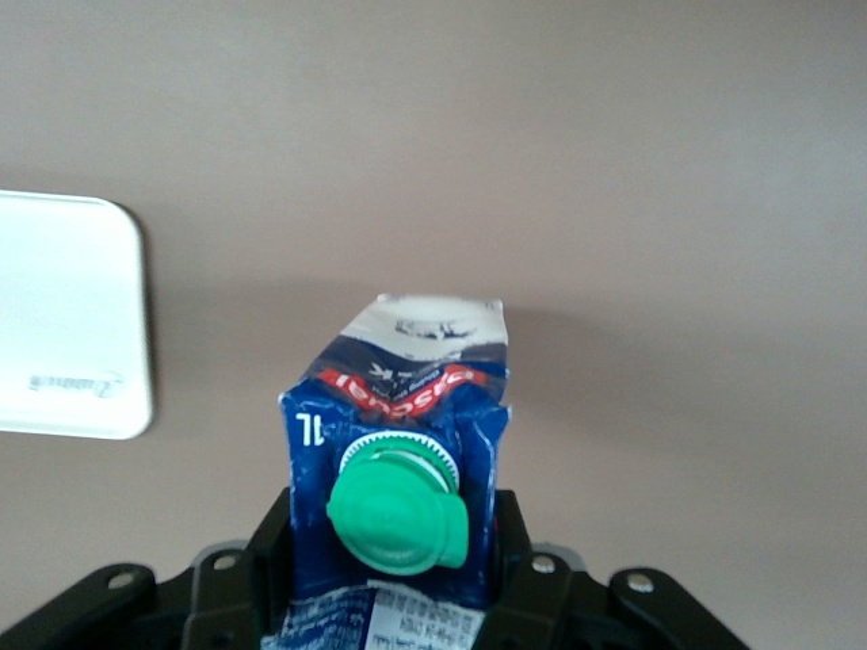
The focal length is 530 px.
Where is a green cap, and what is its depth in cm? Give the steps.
Position in the image: (396, 508)
Edge pixels: (397, 432), (397, 574)
Size in the image = 574 - 432 = 142 px
Real size ≈ 3.3 cm
Distance from the camera = focal length · real size / size in the image = 530 · 3.3 / 142 = 12.3 cm
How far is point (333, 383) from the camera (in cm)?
13.6
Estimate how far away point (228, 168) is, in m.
0.430
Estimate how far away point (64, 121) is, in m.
0.422
